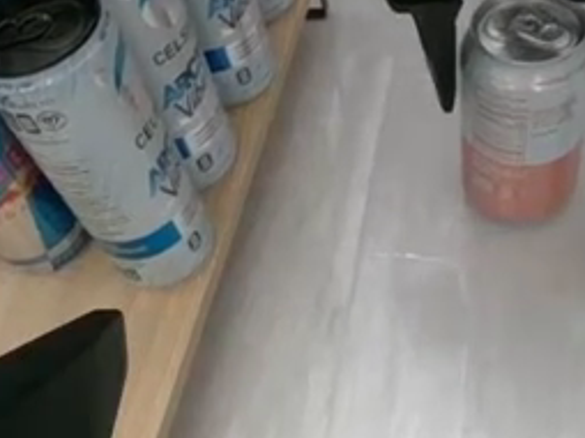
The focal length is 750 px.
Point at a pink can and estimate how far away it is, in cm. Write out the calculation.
Location: (528, 51)
Edge pixels: (461, 106), (579, 106)
Size in pixels = 579 − 461 = 118 px
True size ≈ 5.5 cm
Depth = focal length × true size ÷ size in pixels = 750 × 5.5 ÷ 118 = 35.0 cm
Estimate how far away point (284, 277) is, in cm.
42.9
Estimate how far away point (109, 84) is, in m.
0.283
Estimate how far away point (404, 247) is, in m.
0.428
